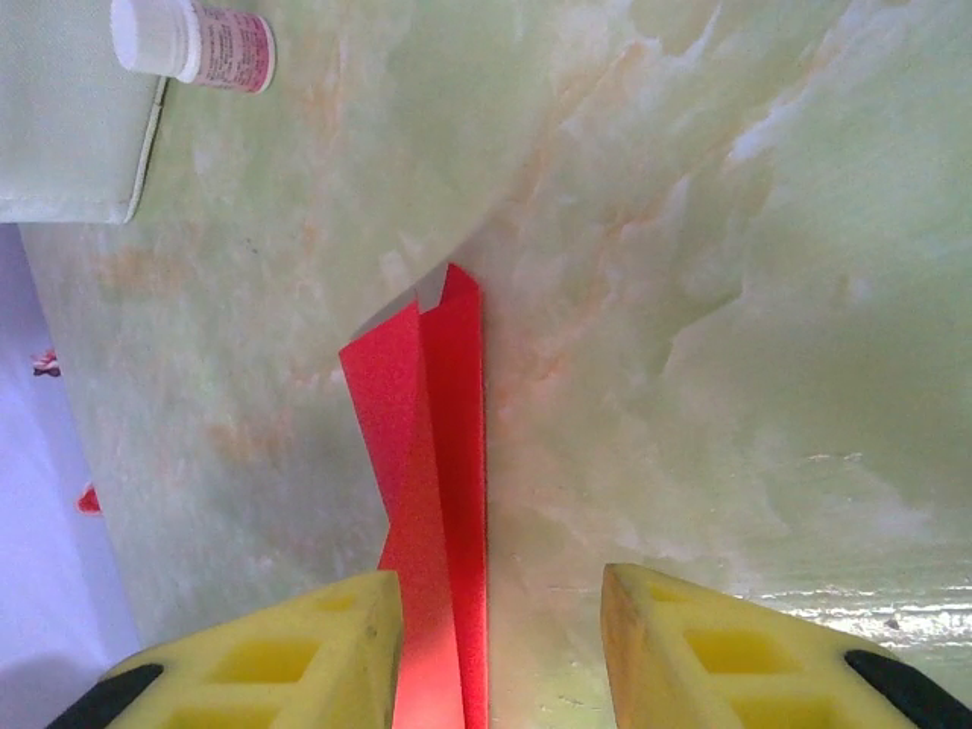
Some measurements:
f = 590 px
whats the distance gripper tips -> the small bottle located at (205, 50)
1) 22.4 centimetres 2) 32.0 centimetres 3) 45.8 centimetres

1) 22.4 centimetres

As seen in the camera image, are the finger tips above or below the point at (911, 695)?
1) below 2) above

2) above

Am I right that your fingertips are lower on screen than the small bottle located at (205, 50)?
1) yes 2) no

1) yes

